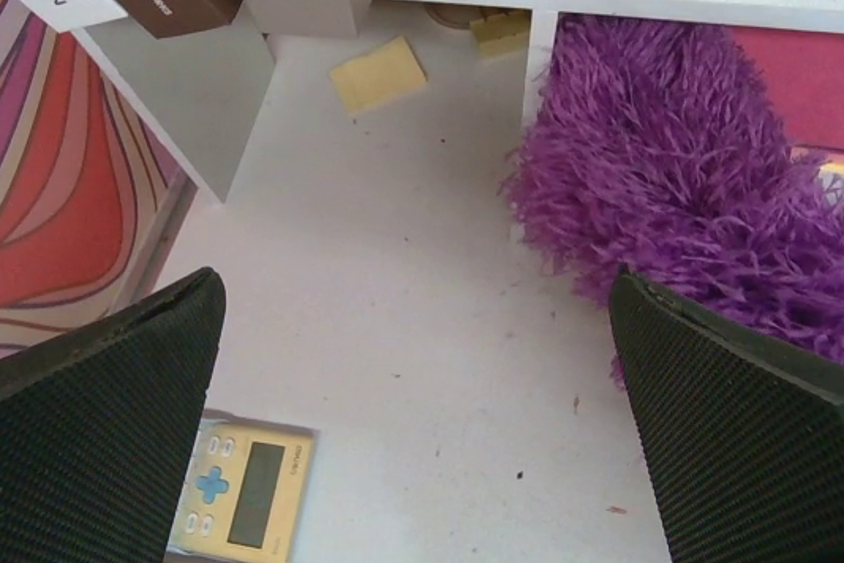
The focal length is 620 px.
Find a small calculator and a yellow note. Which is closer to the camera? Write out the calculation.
Small calculator: at (241, 497), depth ≈ 38.8 cm
Yellow note: at (381, 75), depth ≈ 55.2 cm
Depths: 38.8 < 55.2
Answer: small calculator
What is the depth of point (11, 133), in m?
0.401
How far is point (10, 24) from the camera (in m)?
0.385
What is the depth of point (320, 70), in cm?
56.4
